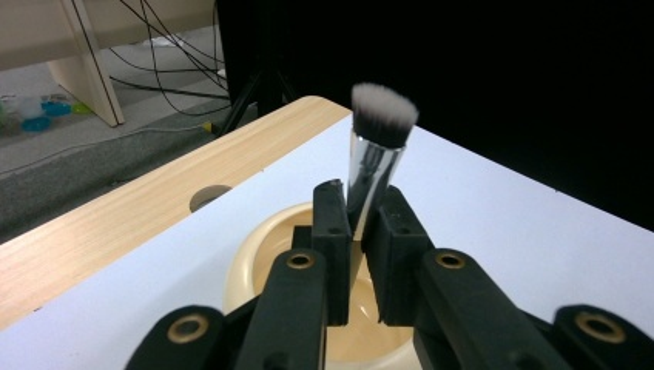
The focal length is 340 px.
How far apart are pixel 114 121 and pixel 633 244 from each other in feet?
5.426

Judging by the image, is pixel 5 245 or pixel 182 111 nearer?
pixel 5 245

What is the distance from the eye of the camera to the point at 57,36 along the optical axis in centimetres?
111.4

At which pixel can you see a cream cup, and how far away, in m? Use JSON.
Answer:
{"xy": [255, 255], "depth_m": 0.150}

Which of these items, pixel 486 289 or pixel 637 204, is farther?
pixel 637 204

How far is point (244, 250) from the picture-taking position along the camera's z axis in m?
0.151

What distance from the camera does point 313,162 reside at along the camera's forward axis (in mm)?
356

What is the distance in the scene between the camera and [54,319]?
0.212m

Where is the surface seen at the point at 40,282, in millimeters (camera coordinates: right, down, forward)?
(-217, 74, 252)

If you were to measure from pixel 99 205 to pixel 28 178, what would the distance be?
1.196 metres

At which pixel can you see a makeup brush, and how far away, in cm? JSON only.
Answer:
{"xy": [378, 145], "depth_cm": 7.2}

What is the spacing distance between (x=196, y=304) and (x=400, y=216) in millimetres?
195

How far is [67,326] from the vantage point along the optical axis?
0.210m

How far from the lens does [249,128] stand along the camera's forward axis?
427 millimetres

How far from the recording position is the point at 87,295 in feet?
0.740

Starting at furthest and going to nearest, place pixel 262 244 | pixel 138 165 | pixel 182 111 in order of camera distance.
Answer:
pixel 182 111 → pixel 138 165 → pixel 262 244

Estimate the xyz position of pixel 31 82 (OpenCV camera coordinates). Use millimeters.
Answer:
(-1434, -500, 1613)

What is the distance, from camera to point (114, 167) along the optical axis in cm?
125.1

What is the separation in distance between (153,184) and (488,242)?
328 mm
